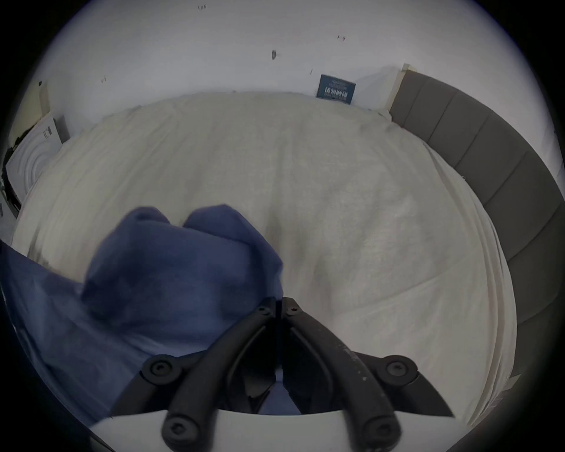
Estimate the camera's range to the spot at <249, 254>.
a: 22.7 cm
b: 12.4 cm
b: 12.4 cm
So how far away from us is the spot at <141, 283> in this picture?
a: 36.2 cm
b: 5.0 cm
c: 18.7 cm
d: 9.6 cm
d: 9.6 cm
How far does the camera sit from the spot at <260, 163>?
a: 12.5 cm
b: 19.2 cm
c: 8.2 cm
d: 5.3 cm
b: 19.2 cm
